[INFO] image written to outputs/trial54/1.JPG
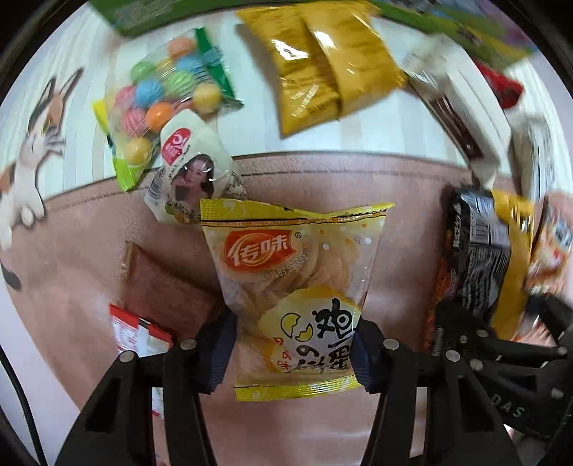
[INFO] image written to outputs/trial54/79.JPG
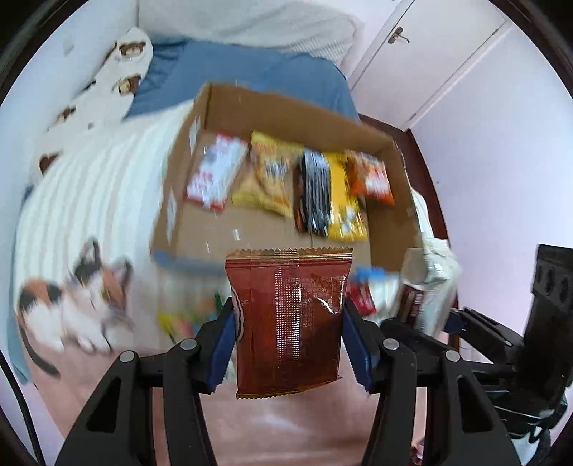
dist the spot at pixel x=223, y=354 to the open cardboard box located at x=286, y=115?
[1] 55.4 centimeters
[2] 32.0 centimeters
[2] 32.0 centimeters
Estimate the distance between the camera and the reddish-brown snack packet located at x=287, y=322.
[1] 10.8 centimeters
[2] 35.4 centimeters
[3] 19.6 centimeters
[1] 10.8 centimeters
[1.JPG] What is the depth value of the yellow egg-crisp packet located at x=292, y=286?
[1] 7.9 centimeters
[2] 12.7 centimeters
[1] 7.9 centimeters
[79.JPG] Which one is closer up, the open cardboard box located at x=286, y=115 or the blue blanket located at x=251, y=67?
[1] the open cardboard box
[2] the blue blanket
[1] the open cardboard box
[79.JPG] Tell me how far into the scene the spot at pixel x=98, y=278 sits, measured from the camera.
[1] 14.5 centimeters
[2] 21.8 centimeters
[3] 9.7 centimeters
[2] 21.8 centimeters
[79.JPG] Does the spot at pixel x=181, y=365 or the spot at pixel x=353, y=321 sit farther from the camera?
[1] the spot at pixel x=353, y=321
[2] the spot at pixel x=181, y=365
[1] the spot at pixel x=353, y=321
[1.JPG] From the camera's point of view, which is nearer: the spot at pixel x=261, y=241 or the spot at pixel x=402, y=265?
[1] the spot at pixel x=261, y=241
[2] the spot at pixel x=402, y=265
[1] the spot at pixel x=261, y=241
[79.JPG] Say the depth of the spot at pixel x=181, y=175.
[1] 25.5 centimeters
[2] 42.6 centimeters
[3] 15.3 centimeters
[1] 25.5 centimeters
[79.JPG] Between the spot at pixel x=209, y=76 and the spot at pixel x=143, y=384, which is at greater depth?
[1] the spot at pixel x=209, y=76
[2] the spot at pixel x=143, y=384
[1] the spot at pixel x=209, y=76
